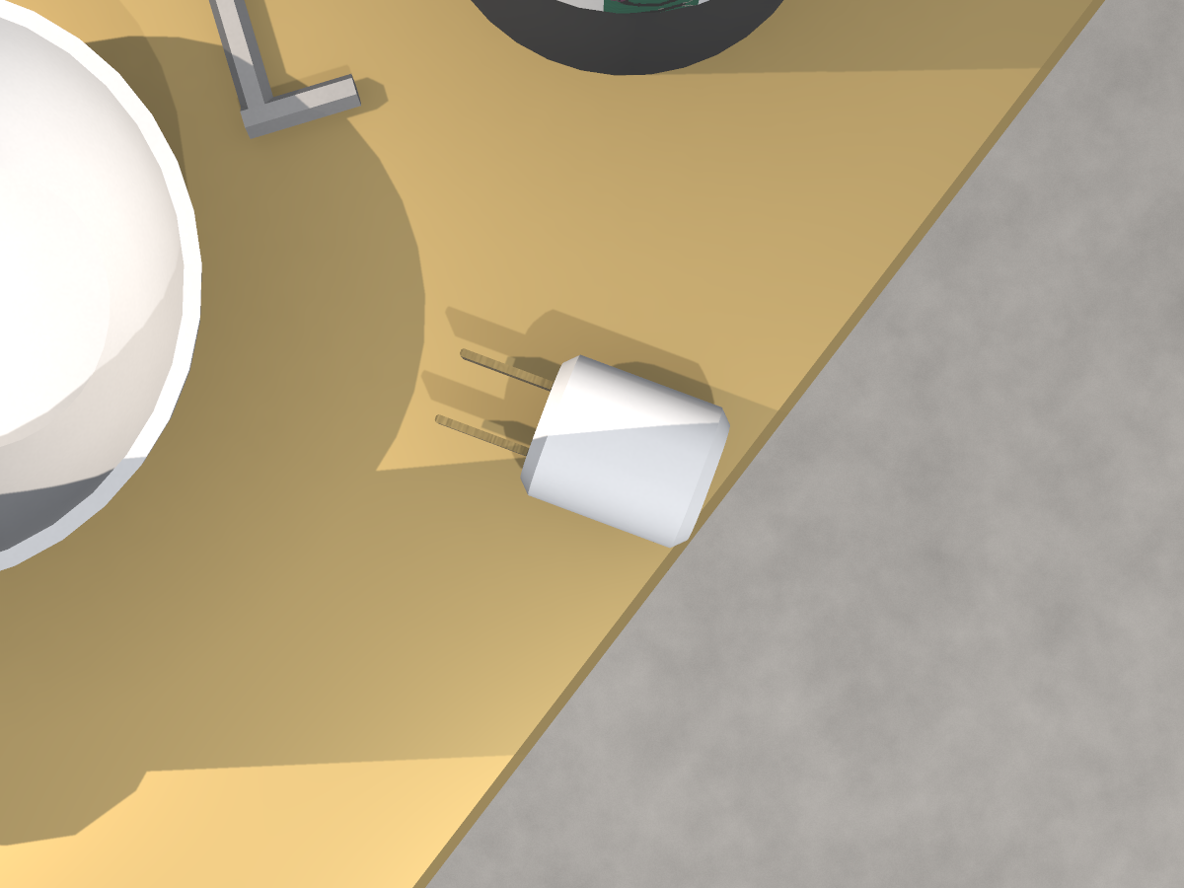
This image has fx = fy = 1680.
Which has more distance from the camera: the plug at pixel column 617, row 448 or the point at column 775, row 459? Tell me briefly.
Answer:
The point at column 775, row 459 is farther.
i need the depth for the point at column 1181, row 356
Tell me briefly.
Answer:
That's 110.5 centimetres.
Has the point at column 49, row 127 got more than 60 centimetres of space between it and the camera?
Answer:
no
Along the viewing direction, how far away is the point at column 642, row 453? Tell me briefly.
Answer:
Approximately 29.4 centimetres.
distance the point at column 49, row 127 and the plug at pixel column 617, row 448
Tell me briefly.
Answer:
They're about 11.9 centimetres apart.
